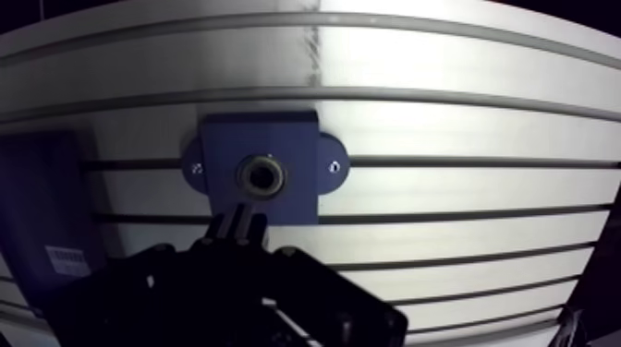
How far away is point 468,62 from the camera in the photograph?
0.219 m

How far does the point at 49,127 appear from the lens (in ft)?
0.763

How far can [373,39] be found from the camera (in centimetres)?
21.3

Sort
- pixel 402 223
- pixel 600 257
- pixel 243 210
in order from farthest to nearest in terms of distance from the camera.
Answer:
1. pixel 600 257
2. pixel 402 223
3. pixel 243 210

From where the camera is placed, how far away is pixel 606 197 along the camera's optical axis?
274 millimetres

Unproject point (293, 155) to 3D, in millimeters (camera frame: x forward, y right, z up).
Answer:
(224, -8, 17)

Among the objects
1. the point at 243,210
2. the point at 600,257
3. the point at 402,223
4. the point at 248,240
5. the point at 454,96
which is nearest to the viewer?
the point at 248,240

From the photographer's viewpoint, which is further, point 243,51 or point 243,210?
point 243,51

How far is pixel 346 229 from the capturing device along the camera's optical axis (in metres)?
0.280

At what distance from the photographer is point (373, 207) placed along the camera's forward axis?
0.271 m

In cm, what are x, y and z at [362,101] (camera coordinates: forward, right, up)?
(23.2, 3.7, 5.5)

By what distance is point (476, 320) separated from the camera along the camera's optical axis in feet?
1.130

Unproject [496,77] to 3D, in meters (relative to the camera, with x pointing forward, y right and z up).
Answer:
(0.223, 0.138, 0.077)

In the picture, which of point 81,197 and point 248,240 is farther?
point 81,197

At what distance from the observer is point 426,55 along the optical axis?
21.7 cm

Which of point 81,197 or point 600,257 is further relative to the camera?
point 600,257

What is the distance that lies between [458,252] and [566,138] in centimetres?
14.3

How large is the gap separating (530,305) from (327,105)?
33.7cm

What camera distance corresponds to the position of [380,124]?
0.786 feet

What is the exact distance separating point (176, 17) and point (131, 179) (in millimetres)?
130

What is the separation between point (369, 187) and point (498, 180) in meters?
0.112

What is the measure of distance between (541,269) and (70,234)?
47.7 cm

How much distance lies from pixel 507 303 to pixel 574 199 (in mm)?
138
